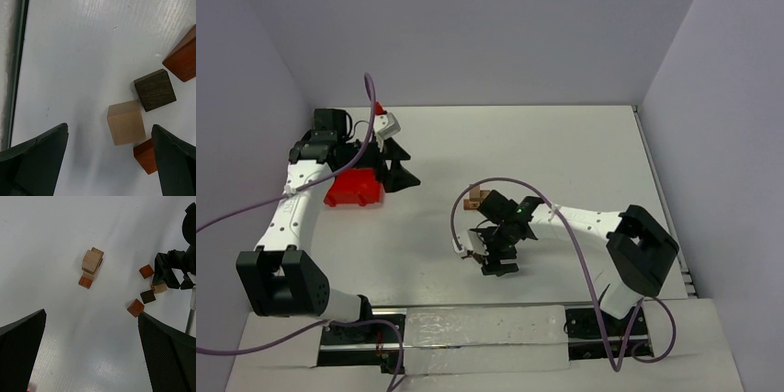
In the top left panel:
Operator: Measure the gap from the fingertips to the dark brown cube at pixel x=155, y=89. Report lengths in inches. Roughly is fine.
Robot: Around 2 in.
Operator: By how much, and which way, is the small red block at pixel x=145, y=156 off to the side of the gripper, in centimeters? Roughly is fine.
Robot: 4 cm right.
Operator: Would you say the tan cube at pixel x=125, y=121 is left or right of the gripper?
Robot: Right.
